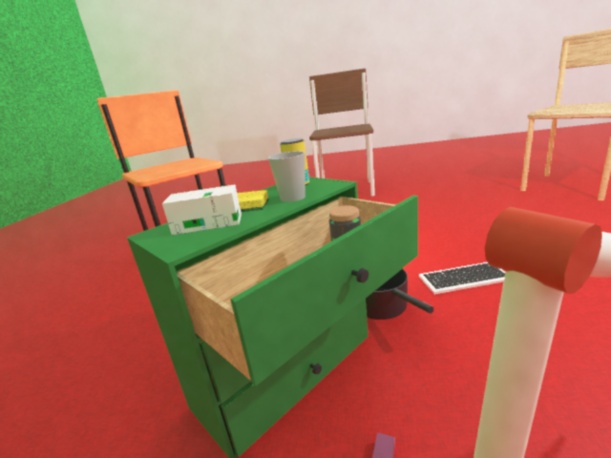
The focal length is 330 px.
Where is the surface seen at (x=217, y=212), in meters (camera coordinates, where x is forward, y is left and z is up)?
(0.673, 0.179, 0.034)

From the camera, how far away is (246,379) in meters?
0.715

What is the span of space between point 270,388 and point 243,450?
0.143 metres

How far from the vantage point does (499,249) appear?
33.3 centimetres

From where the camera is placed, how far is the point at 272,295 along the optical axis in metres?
0.490

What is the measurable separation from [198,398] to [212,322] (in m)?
0.335

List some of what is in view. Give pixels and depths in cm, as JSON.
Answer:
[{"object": "cup", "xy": [289, 175], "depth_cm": 75.6}, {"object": "box", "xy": [202, 210], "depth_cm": 66.8}, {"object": "keyboard", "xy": [462, 278], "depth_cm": 126.2}]

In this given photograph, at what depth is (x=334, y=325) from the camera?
0.906m

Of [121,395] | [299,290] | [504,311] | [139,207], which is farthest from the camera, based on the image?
[139,207]

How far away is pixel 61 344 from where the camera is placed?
1.228 metres

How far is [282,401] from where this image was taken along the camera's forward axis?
31.93 inches

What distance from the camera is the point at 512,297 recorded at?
34.1 centimetres

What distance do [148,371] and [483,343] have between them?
102.2cm

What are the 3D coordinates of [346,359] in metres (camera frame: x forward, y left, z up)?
(0.983, -0.120, -0.386)

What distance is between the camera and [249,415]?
74.2 cm

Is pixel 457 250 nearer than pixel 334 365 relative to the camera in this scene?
No

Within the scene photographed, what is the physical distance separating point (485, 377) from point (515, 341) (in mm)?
632

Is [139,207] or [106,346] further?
[139,207]
